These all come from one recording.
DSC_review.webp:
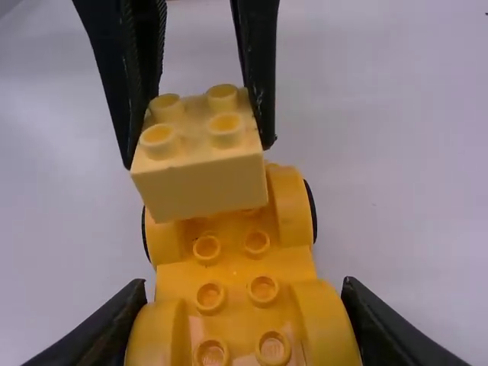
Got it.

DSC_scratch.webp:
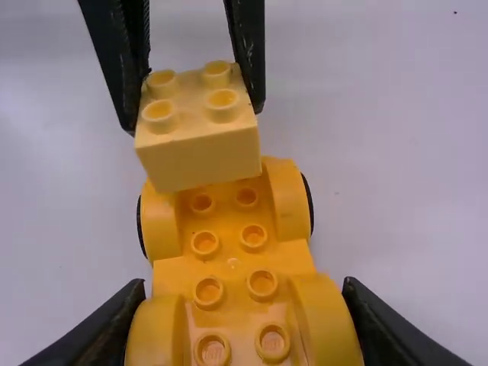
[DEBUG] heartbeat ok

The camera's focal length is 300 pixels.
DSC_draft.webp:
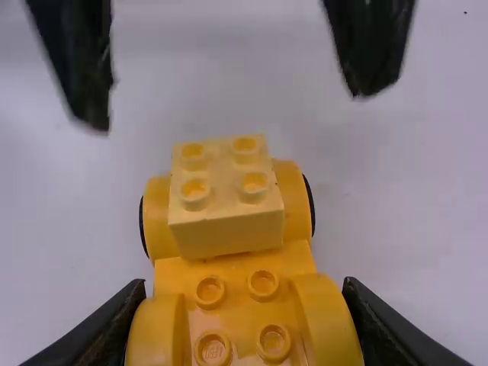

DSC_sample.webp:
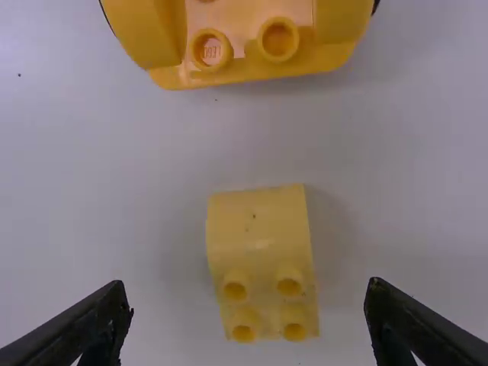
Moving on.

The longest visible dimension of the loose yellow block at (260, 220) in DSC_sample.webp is 0.045 m.
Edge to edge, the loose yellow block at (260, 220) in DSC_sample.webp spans 0.027 m.
